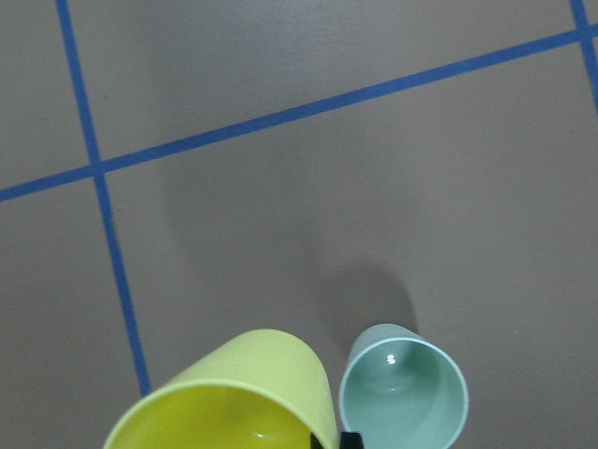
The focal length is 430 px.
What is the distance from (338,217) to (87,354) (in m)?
0.24

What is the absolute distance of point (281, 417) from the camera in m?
0.19

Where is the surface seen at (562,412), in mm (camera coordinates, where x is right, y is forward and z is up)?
(204, 334, -148)

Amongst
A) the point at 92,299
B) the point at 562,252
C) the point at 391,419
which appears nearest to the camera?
the point at 391,419

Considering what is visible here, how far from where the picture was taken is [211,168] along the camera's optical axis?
352 mm

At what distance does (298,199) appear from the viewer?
0.35 metres

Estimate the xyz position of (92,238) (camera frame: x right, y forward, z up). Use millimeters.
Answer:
(-173, 360, -13)

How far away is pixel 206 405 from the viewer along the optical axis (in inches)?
7.08

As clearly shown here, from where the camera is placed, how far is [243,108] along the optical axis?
350 millimetres

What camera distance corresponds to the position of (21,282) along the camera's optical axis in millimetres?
364

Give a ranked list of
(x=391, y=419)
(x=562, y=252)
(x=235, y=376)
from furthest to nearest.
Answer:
(x=562, y=252), (x=391, y=419), (x=235, y=376)

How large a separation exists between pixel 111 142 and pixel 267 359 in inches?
10.91

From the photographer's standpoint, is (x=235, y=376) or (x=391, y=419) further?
(x=391, y=419)

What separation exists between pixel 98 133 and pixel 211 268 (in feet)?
0.48

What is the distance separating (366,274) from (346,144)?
0.344ft

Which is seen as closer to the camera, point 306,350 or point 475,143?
point 306,350

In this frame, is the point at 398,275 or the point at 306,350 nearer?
the point at 306,350

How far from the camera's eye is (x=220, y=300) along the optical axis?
0.35 meters

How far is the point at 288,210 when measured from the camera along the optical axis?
0.35 meters

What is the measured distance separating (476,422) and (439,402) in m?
0.07

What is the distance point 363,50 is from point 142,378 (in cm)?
32.2

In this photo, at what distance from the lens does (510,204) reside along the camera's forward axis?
336 millimetres

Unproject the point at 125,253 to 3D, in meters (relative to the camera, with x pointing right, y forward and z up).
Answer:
(-0.144, 0.358, -0.026)
